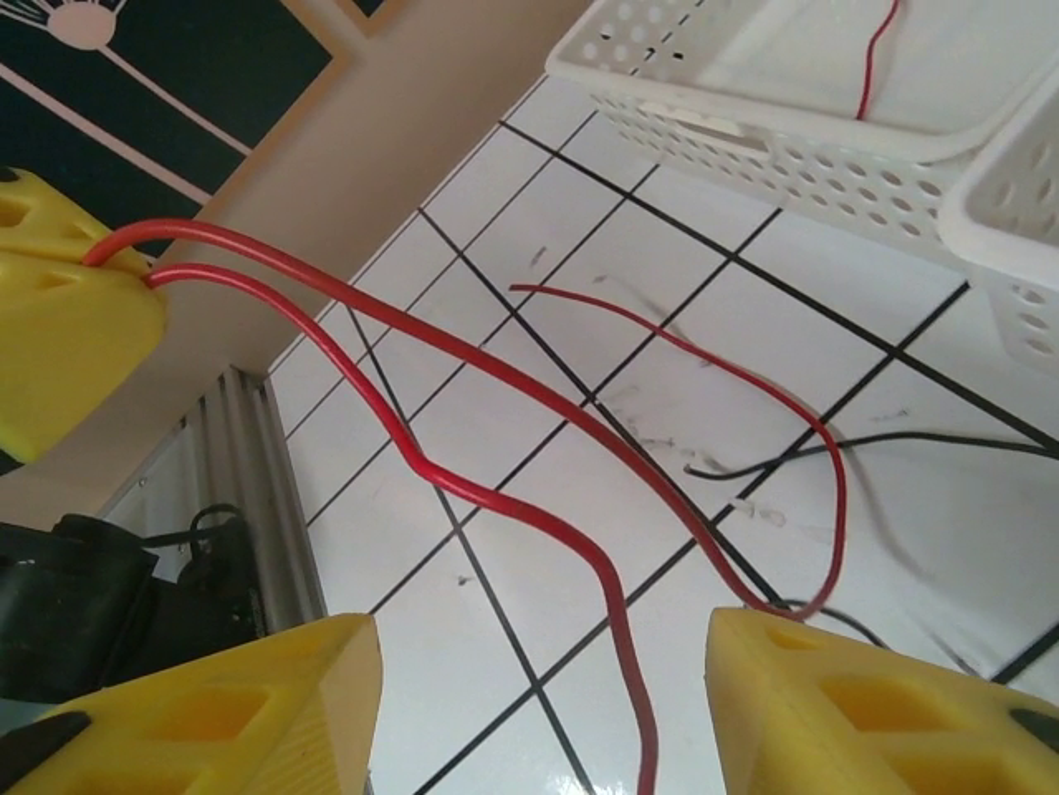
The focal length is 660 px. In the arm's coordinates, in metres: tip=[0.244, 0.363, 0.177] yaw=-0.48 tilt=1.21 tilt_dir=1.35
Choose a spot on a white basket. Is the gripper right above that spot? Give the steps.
White basket: pixel (977, 222)
Going straight down, the gripper lands at: (844, 788)
Gap right in the picture ≈ 0.090 m
Gap up in the picture ≈ 0.113 m
Picture right, in the arm's axes = (cos(yaw), sin(yaw)) = (cos(-0.48), sin(-0.48)) = (0.887, -0.462)
Picture up, in the arm's axes = (-sin(yaw), cos(yaw)) = (0.462, 0.887)
Move = gap right × picture right + gap up × picture up = 0.090 × (0.887, -0.462) + 0.113 × (0.462, 0.887) = (0.132, 0.059) m
New position = tip + move = (0.244, 0.363) + (0.132, 0.059) = (0.376, 0.422) m
Length of the move = √(0.132² + 0.059²) = 0.145 m
Lined up (within 0.02 m)? 0.145 ≥ 0.02, so no
